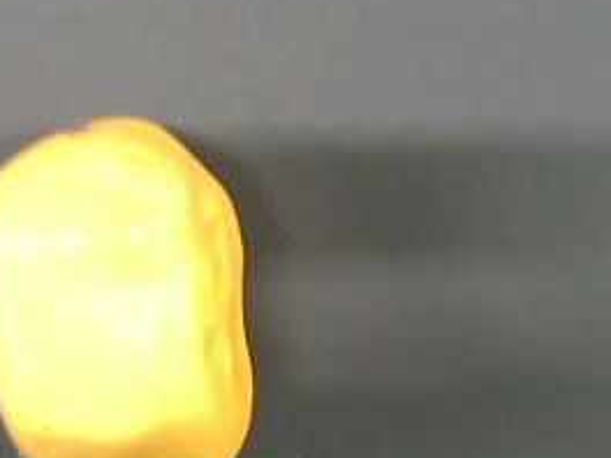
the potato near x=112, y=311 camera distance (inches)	7.0
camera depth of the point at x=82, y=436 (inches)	7.2
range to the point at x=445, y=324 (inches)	9.3
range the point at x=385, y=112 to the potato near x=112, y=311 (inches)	3.3
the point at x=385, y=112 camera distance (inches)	8.7
